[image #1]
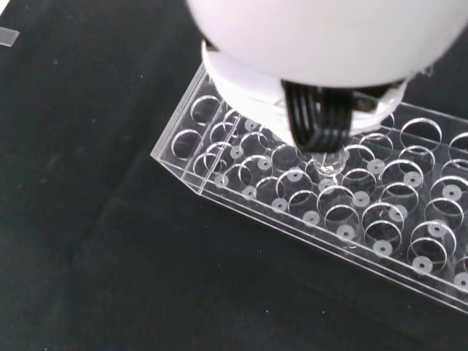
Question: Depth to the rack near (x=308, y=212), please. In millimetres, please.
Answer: 293 millimetres

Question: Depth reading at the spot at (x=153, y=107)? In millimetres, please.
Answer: 361 millimetres

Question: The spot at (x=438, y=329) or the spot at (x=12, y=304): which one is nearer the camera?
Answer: The spot at (x=438, y=329)

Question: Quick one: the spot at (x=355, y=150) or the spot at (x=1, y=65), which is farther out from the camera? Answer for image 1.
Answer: The spot at (x=1, y=65)

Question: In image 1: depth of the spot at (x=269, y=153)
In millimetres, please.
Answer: 313 millimetres

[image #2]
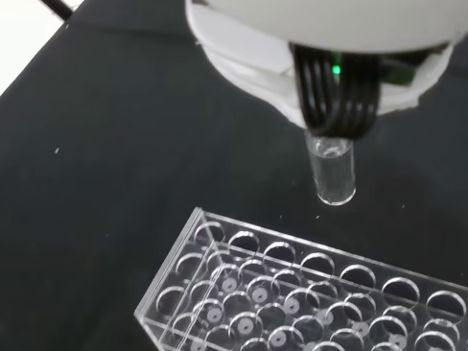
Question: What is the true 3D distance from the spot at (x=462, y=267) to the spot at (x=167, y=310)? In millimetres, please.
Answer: 196 millimetres

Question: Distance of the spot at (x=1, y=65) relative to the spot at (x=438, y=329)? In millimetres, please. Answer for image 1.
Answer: 425 millimetres

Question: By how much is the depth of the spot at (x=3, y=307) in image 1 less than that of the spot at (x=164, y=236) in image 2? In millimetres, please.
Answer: 109 millimetres

